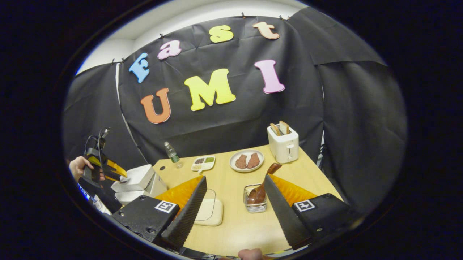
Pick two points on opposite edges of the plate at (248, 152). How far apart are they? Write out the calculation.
Actual span ≈ 20.2 cm
Edges: (229, 160), (263, 160)
Span in the image = 263 - 229 = 34 px
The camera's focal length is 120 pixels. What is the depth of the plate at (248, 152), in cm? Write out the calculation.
Depth = focal length × actual span / span in the image = 120 × 20.2 / 34 = 71.3 cm
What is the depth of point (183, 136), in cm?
92.1
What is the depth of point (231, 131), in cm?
90.4
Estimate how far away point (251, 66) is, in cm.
74.6
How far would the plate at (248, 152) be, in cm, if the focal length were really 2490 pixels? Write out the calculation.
Depth = focal length × actual span / span in the image = 2490 × 20.2 / 34 = 1479.4 cm
